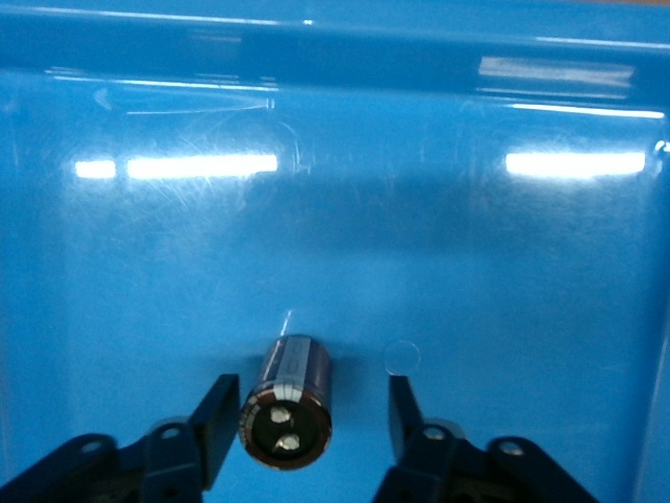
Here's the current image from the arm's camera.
**Question:** What's the camera depth reading for the capacitor (m)? Digits only.
**Answer:** 0.127

